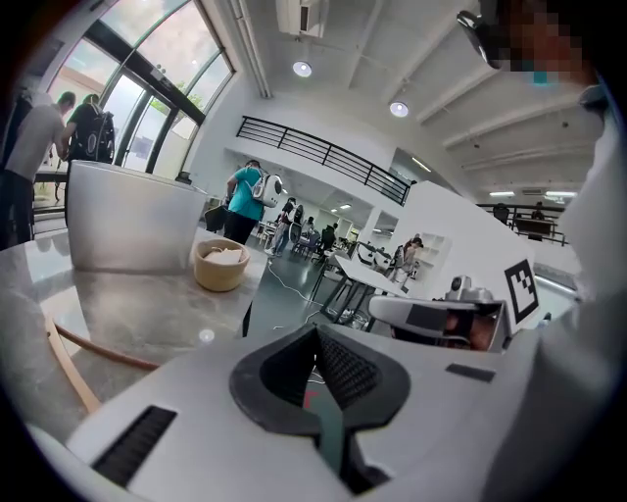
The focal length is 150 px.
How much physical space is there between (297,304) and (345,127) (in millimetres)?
5548

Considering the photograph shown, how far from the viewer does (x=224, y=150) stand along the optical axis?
3.871 metres

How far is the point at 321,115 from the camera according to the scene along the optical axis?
3975 millimetres

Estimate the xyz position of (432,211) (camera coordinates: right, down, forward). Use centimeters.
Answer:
(323.0, -103.6, 322.5)

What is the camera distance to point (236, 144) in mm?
3882

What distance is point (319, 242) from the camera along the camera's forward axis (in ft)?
14.111

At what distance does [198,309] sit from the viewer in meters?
0.278

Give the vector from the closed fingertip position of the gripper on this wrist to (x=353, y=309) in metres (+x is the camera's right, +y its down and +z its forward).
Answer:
(0.697, 0.953, 2.239)

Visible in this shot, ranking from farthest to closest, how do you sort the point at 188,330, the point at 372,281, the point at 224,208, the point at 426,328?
the point at 224,208 → the point at 372,281 → the point at 188,330 → the point at 426,328

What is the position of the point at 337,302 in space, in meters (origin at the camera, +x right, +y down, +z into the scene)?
(0.448, 0.907, 2.442)

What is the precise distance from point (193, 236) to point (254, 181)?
5.549 feet

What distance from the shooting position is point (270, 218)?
294.14 inches

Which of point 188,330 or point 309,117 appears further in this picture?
point 309,117

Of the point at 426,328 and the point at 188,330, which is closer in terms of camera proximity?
the point at 426,328

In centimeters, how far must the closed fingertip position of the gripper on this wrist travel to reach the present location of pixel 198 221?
42.4

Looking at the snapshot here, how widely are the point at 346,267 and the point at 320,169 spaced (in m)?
3.918

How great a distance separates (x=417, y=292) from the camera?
271.0 cm

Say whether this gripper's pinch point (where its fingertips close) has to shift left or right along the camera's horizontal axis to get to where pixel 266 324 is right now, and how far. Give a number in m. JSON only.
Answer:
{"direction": "left", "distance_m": 0.443}

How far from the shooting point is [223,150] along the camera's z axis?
3814mm

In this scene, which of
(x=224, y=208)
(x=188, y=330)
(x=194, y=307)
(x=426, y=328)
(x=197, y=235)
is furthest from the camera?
(x=224, y=208)

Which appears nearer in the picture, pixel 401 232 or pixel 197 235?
pixel 197 235

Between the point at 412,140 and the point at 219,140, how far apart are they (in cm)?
673.5

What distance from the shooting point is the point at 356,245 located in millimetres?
4235

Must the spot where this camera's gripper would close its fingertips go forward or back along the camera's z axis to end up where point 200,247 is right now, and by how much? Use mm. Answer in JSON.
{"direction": "forward", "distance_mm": 262}

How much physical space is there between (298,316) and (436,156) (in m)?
7.447

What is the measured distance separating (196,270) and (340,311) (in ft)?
4.503

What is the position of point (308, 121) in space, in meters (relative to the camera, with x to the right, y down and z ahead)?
(-0.114, -4.333, 4.016)
